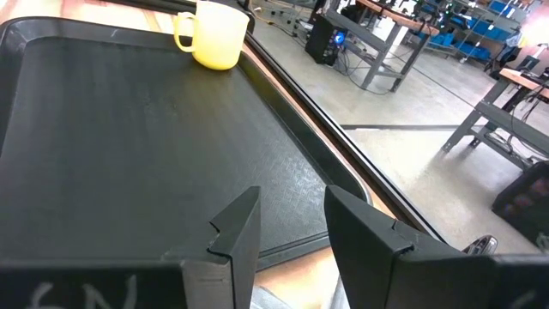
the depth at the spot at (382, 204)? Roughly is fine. roughly 34 centimeters
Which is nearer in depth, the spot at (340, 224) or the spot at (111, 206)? the spot at (340, 224)
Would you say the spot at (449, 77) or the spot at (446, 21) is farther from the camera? the spot at (449, 77)
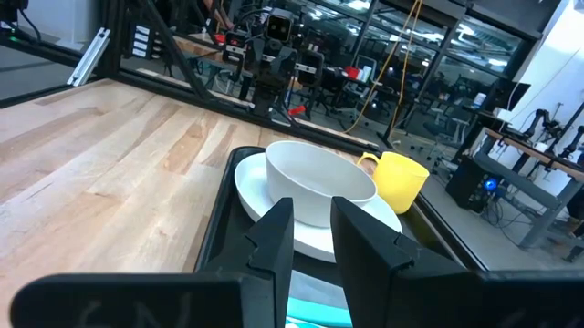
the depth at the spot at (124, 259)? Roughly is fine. roughly 27 centimeters
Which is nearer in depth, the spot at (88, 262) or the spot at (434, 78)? the spot at (88, 262)
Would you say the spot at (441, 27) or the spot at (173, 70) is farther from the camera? the spot at (441, 27)
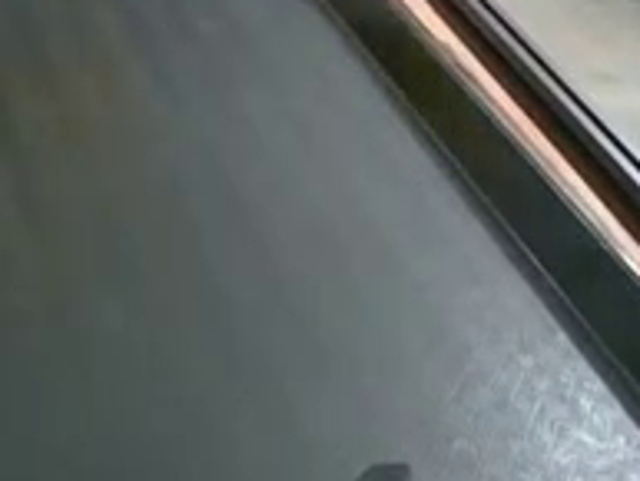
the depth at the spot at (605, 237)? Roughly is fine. roughly 38 centimeters
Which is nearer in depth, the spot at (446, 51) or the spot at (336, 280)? the spot at (336, 280)
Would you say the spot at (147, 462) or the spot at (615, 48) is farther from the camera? the spot at (615, 48)
